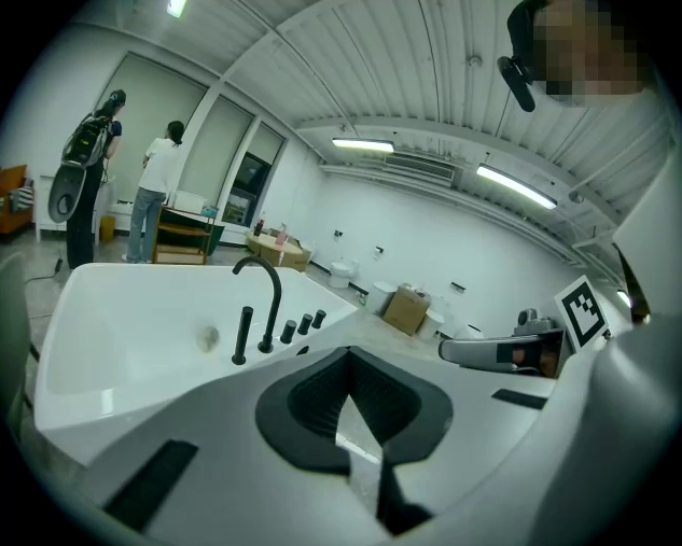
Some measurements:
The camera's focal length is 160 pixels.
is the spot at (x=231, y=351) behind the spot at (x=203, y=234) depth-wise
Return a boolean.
False
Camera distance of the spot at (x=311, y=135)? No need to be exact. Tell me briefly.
Close to 2.8m.
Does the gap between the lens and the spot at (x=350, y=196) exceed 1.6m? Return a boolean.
True
